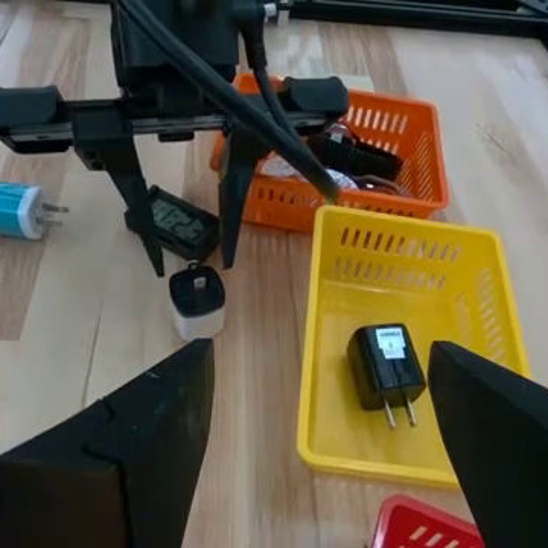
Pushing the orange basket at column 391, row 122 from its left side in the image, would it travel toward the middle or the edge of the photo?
the edge

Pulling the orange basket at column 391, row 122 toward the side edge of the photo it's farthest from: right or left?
left

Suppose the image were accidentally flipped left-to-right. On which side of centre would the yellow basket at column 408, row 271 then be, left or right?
left

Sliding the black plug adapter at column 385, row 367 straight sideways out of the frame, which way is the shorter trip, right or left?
right

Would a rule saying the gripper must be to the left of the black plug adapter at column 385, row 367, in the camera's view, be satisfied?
yes

